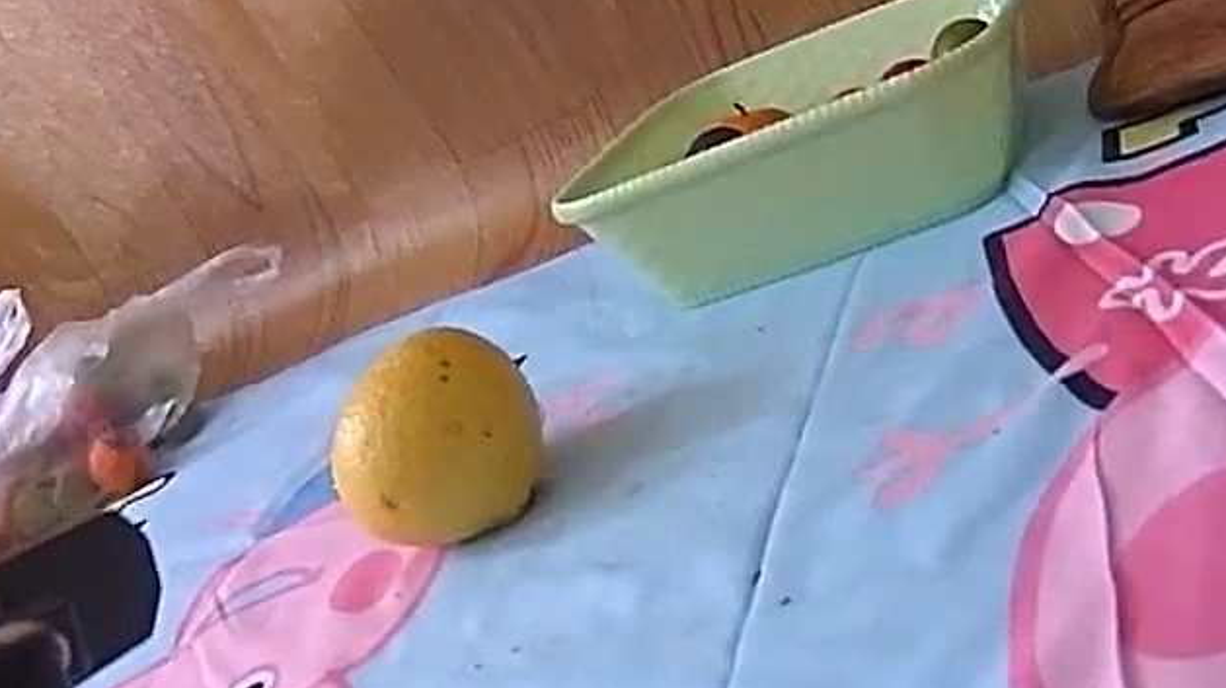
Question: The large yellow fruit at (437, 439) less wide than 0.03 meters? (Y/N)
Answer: N

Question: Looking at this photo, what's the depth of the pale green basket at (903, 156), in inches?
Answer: The pale green basket at (903, 156) sits about 17.9 inches away.

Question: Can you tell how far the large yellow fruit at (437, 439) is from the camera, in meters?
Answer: I'd estimate 0.398 meters.

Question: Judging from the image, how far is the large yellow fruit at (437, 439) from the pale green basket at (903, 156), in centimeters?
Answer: Straight line: 17.2 centimeters.

